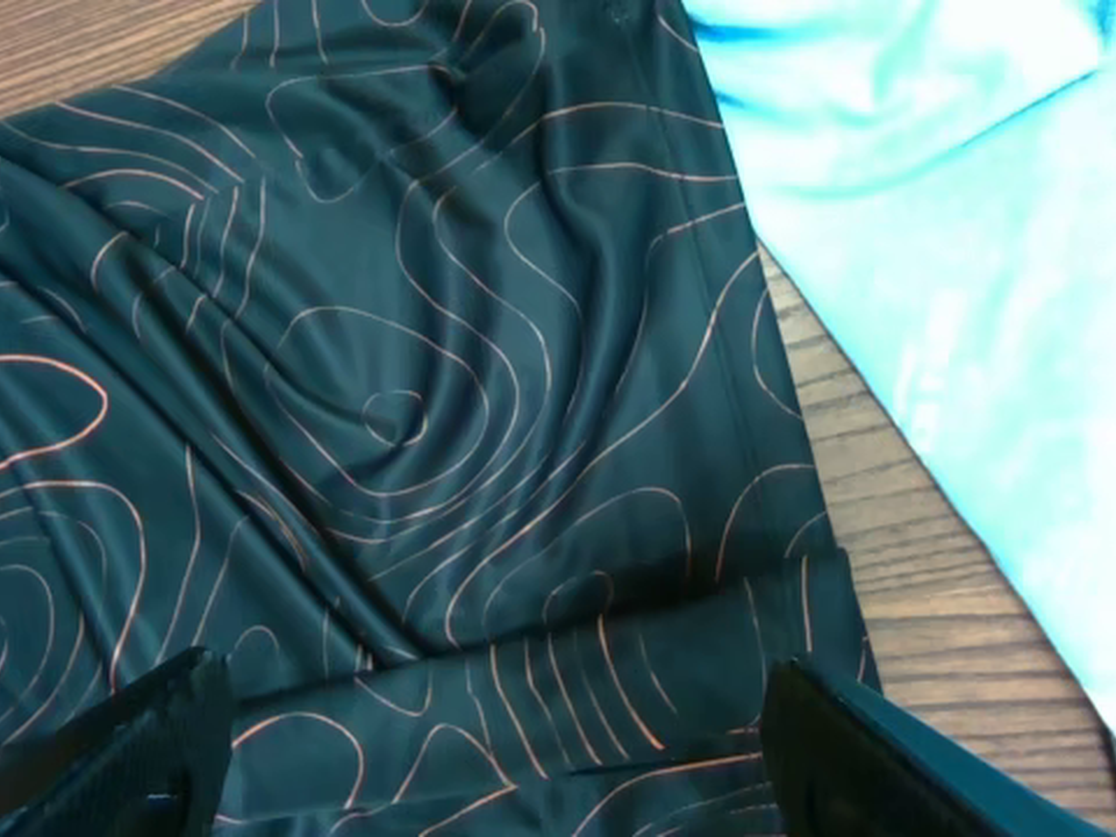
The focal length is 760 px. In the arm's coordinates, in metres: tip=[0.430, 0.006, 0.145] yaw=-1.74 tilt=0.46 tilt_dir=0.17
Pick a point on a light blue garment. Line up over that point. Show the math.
Light blue garment: at (1000, 219)
Spot straight below the gripper: (575, 527)
Gap right in the image ≈ 0.118 m
Gap up in the image ≈ 0.090 m
Image right, in the arm's axes = (cos(yaw), sin(yaw)) = (cos(-1.74), sin(-1.74)) = (-0.168, -0.986)
Image up, in the arm's axes = (-sin(yaw), cos(yaw)) = (0.986, -0.168)
Move = gap right × image right + gap up × image up = 0.118 × (-0.168, -0.986) + 0.090 × (0.986, -0.168) = (0.069, -0.131) m
Goal = tip + move = (0.430, 0.006) + (0.069, -0.131) = (0.499, -0.125) m
Distance to move = √(0.069² + (-0.131)²) = 0.148 m
Lined up already (within 0.02 m)? 0.148 ≥ 0.02, so no
